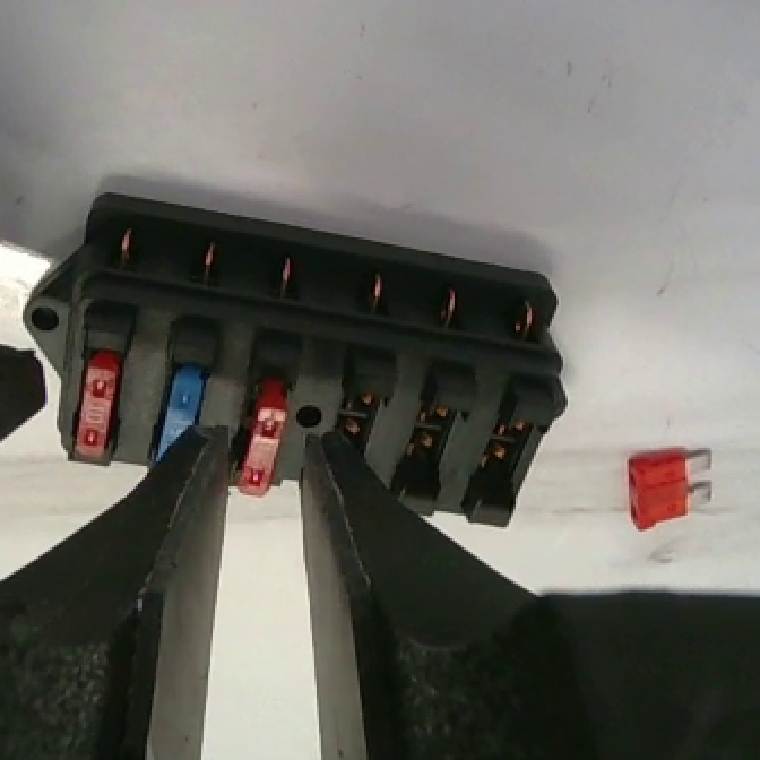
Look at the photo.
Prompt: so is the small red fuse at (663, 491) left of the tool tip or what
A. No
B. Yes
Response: A.

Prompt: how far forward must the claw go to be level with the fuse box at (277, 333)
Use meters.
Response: 0.016 m

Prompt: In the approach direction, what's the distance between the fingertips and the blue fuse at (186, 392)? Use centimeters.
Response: 0.7 cm

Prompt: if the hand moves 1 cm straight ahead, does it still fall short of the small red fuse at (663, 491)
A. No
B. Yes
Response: B.

